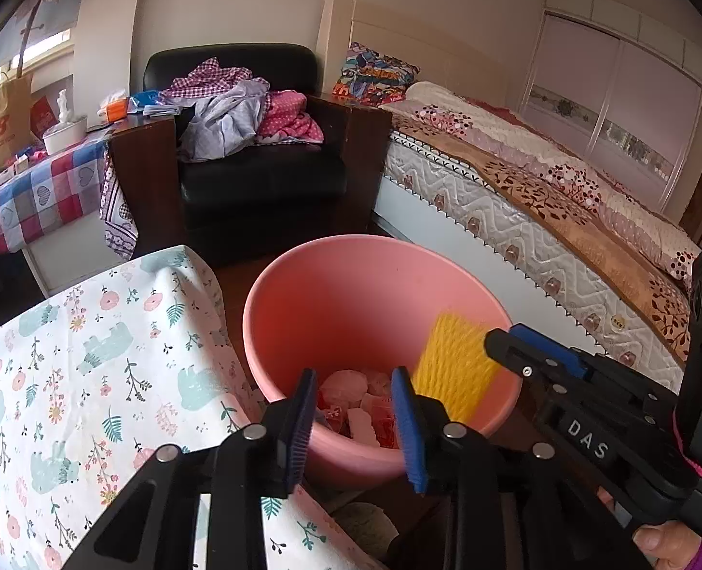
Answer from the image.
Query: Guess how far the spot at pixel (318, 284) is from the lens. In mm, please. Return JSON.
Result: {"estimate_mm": 286}
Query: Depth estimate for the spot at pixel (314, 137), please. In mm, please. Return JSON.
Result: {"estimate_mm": 1007}
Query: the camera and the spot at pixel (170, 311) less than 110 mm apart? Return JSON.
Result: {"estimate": false}
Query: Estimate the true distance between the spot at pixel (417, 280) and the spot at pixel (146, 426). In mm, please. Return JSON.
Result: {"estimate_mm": 285}
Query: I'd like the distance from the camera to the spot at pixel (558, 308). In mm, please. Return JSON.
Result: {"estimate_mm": 666}
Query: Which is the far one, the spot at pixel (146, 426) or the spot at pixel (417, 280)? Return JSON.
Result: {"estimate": "spot at pixel (417, 280)"}
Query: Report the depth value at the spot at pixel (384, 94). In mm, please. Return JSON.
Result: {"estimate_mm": 1199}
